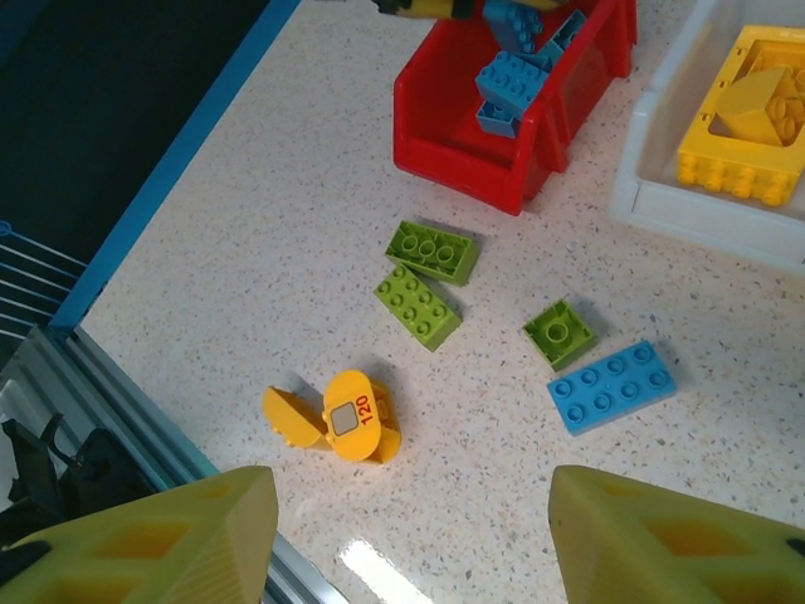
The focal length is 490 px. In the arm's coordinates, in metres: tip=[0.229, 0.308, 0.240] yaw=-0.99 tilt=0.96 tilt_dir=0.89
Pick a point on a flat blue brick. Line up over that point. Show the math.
Flat blue brick: at (613, 386)
Going straight down, the gripper lands at: (572, 519)
Offset right in the picture ≈ 0.035 m
Offset up in the picture ≈ 0.069 m
Picture right, in the arm's axes = (cos(yaw), sin(yaw)) = (cos(-0.99), sin(-0.99)) = (0.549, -0.836)
Picture up, in the arm's axes = (-sin(yaw), cos(yaw)) = (0.836, 0.549)
Move = offset right × picture right + offset up × picture up = 0.035 × (0.549, -0.836) + 0.069 × (0.836, 0.549) = (0.077, 0.009) m
Goal = tip + move = (0.229, 0.308) + (0.077, 0.009) = (0.306, 0.317) m
Length of the move = √(0.077² + 0.009²) = 0.078 m
Lined up before moving (within 0.02 m)? 0.078 ≥ 0.02, so no
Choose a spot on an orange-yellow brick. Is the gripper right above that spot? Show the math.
Orange-yellow brick: at (749, 120)
Going straight down, the gripper lands at: (572, 519)
Offset right in the picture ≈ 0.132 m
Offset up in the picture ≈ 0.204 m
Picture right, in the arm's axes = (cos(yaw), sin(yaw)) = (cos(-0.99), sin(-0.99)) = (0.549, -0.836)
Picture up, in the arm's axes = (-sin(yaw), cos(yaw)) = (0.836, 0.549)
Move = offset right × picture right + offset up × picture up = 0.132 × (0.549, -0.836) + 0.204 × (0.836, 0.549) = (0.243, 0.002) m
Goal = tip + move = (0.229, 0.308) + (0.243, 0.002) = (0.472, 0.310) m
Length of the move = √(0.243² + 0.002²) = 0.243 m
Lined up (within 0.02 m)? 0.243 ≥ 0.02, so no
